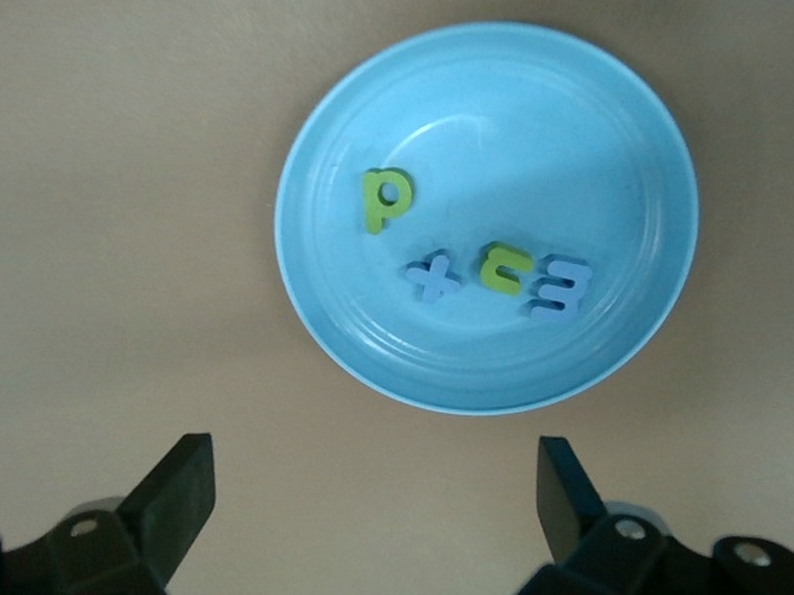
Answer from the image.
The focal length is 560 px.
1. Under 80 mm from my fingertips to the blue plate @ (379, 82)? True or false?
False.
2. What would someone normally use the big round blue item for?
Serving or holding food
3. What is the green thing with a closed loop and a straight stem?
A letter p
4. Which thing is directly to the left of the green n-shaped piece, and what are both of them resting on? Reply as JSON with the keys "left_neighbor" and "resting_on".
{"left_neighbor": "blue x-shaped piece", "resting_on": "blue plate"}
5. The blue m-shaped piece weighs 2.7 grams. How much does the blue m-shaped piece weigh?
The blue m-shaped piece weighs 2.7 grams.
